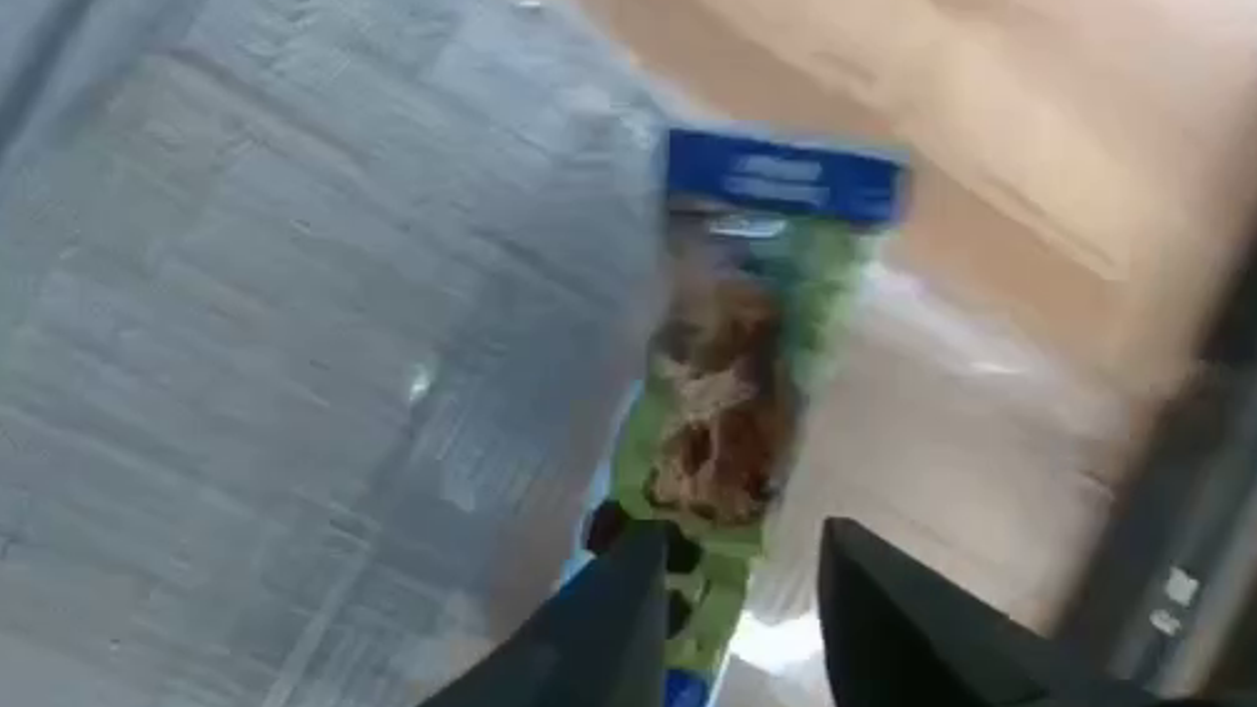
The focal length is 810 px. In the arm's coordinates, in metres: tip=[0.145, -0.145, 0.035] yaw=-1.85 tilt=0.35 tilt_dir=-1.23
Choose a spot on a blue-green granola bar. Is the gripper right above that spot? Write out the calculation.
Blue-green granola bar: pixel (740, 358)
Going straight down, the gripper lands at: (636, 460)
Offset right in the picture ~ 0.009 m
Offset up in the picture ~ 0.023 m
Picture right, in the arm's axes = (cos(yaw), sin(yaw)) = (cos(-1.85), sin(-1.85)) = (-0.276, -0.961)
Picture up, in the arm's axes = (-sin(yaw), cos(yaw)) = (0.961, -0.276)
Move = offset right * picture right + offset up * picture up = 0.009 * (-0.276, -0.961) + 0.023 * (0.961, -0.276) = (0.020, -0.015) m
New position = tip + move = (0.145, -0.145) + (0.020, -0.015) = (0.165, -0.160) m
Distance to move = sqrt(0.020**2 + (-0.015)**2) = 0.025 m
Lined up (within 0.02 m)? 0.025 >= 0.02, so no
